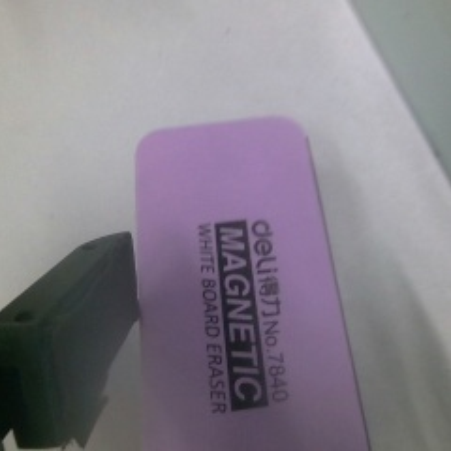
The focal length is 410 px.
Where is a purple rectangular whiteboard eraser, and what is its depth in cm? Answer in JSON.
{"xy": [248, 380], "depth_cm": 9.4}
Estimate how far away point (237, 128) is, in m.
0.12
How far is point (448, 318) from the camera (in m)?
0.13
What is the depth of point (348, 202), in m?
0.14
